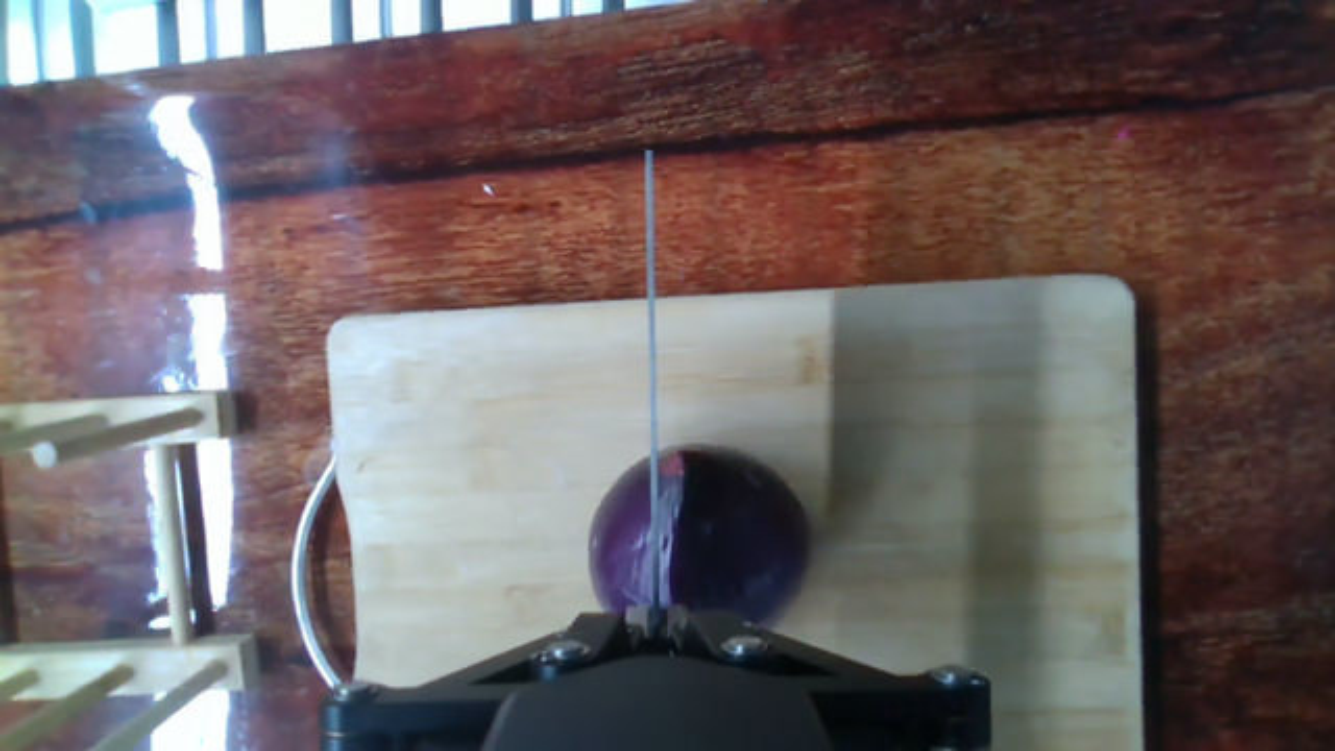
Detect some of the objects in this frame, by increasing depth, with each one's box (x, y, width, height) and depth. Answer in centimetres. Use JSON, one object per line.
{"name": "wooden cutting board", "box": [330, 277, 813, 474], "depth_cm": 38.8}
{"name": "wooden rack", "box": [0, 392, 259, 359], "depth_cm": 41.9}

